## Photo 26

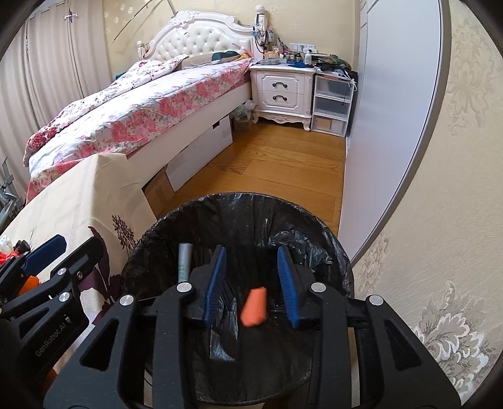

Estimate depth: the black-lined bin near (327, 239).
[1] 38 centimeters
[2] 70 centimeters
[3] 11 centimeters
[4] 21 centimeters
4
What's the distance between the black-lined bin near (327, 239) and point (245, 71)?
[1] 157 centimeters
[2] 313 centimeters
1
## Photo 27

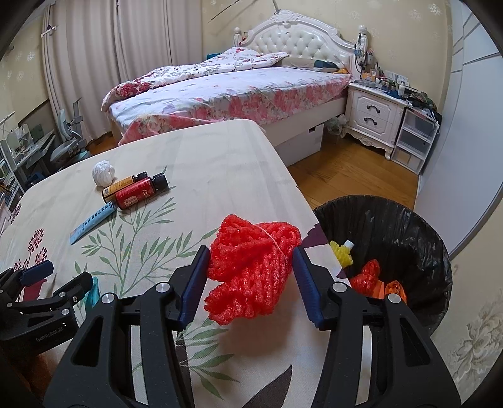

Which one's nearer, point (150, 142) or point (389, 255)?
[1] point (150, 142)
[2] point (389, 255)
2
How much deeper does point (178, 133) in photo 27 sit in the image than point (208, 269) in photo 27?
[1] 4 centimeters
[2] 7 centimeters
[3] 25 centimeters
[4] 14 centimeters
3
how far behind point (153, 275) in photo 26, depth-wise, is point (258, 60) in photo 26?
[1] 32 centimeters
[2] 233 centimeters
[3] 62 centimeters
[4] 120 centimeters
4
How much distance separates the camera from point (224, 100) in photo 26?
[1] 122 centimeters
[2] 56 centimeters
1
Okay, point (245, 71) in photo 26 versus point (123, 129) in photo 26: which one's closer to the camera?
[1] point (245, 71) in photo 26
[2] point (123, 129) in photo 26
2
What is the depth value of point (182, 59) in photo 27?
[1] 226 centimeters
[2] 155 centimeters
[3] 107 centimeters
1
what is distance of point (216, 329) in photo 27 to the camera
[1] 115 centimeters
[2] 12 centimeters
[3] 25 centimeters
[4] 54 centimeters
2
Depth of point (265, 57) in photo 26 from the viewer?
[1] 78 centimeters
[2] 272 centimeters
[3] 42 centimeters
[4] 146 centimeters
4
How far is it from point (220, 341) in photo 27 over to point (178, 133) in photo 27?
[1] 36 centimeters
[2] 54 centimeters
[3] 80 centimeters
1
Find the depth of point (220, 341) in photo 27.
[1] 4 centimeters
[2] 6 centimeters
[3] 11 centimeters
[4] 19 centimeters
3
